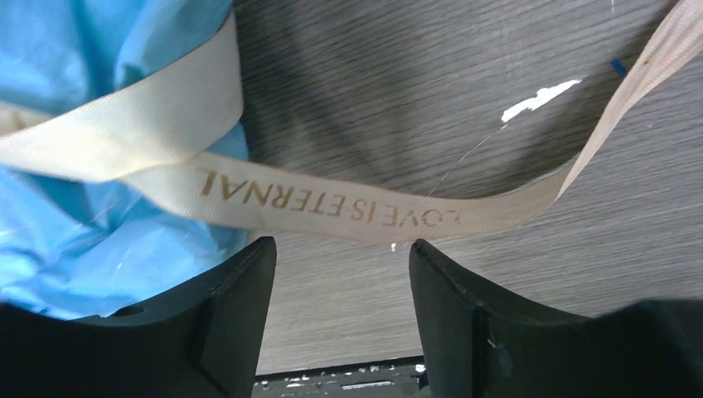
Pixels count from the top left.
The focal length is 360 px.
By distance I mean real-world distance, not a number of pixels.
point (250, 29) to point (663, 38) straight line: 140 millimetres
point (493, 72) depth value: 131 millimetres
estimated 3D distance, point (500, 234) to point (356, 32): 112 millimetres
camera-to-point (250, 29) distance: 130 millimetres
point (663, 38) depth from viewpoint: 116 millimetres
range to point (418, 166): 155 millimetres
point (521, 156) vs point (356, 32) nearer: point (356, 32)
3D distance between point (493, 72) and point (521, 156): 38 millimetres
